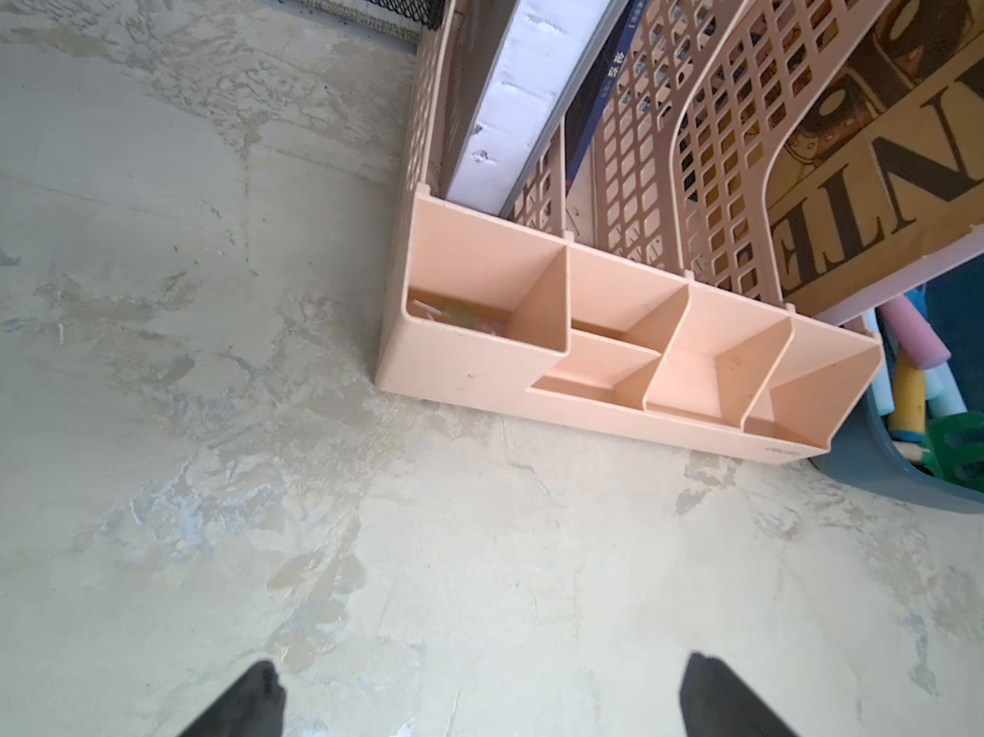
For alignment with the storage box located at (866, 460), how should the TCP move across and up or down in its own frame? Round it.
28 cm right and 10 cm down.
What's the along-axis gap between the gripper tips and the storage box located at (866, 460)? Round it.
24 cm.
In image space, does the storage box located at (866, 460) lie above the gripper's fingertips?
Yes.
